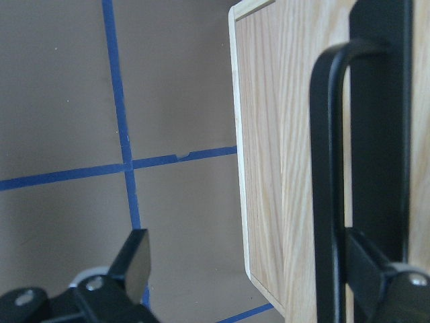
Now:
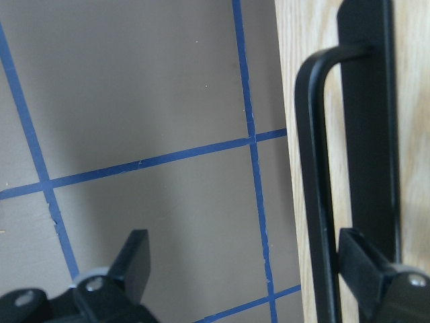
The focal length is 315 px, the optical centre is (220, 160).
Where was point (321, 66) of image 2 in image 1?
moved
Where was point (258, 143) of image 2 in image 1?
[135, 171]
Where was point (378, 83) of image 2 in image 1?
moved
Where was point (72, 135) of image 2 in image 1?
out of view
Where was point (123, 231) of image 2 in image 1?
out of view
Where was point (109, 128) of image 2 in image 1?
out of view
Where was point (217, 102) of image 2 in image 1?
[82, 121]
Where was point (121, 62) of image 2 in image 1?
out of view
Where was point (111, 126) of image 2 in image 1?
out of view
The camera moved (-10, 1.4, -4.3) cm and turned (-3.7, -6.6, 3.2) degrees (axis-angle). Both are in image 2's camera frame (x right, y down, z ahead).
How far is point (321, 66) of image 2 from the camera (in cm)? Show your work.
In image 1: it moved, so can't triangulate
Depth by eye ≈ 12.7 cm
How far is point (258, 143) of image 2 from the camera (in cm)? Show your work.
In image 1: (135, 171)
Lens distortion: small
Without the rotation = (135, 171) rotated by (3.7, 6.6, -3.2) degrees = (173, 154)
Disparity in x = 173 − 258 = -85 px
Pixels from centre = 173 − 220 = -47 px
Depth = (focal length × move right − pixels from centre × move ahead) ÷ disparity = (315 × (-10) − (-47) × (-4.3)) ÷ (-85) = (-3150 − 202.1) ÷ (-85) = -3352.1 ÷ (-85) = 39.4 cm
